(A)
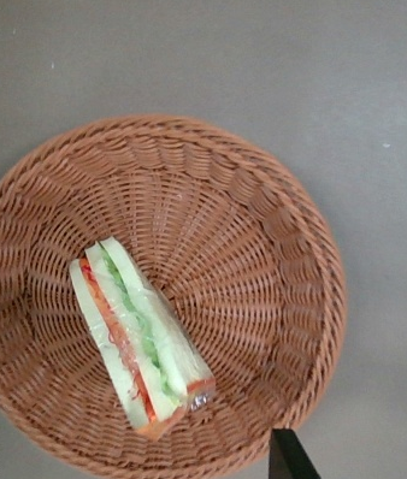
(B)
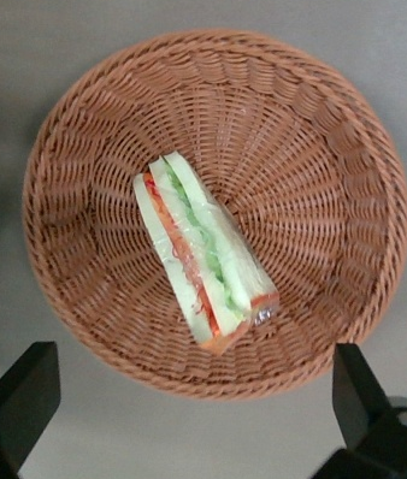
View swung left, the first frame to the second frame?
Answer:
Yes.
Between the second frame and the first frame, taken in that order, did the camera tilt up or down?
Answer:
Up.
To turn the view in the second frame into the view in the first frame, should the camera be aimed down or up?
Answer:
Up.
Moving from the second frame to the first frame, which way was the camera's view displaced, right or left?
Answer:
Right.
